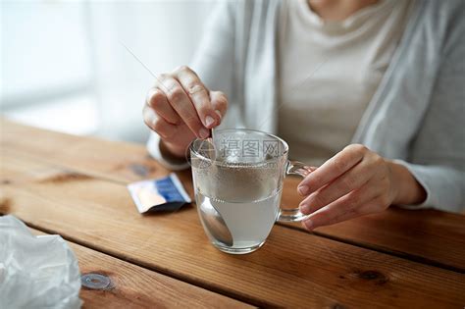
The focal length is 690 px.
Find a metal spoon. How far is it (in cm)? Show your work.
Location: (216, 224)
Edge pixels: (202, 203), (230, 246)
Span in the image = √((230 − 202)² + (246 − 203)²) = 51 px
Actual span ≈ 4.6 cm
Distance = focal length × actual span ÷ span in the image = 690 × 4.6 ÷ 51 = 62.2 cm
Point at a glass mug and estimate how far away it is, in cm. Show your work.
Location: (241, 186)
Edge pixels: (239, 253), (243, 128)
Span in the image = √((243 − 239)² + (253 − 128)²) = 125 px
Actual span ≈ 11.1 cm
Distance = focal length × actual span ÷ span in the image = 690 × 11.1 ÷ 125 = 61.3 cm
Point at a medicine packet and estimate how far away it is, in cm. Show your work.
Location: (159, 194)
Edge pixels: (130, 195), (186, 193)
Span in the image = √((186 − 130)² + (195 − 193)²) = 56 px
Actual span ≈ 5.9 cm
Distance = focal length × actual span ÷ span in the image = 690 × 5.9 ÷ 56 = 72.7 cm
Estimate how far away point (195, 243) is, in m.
0.638
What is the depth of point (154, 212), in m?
0.693
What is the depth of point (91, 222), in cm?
67.3
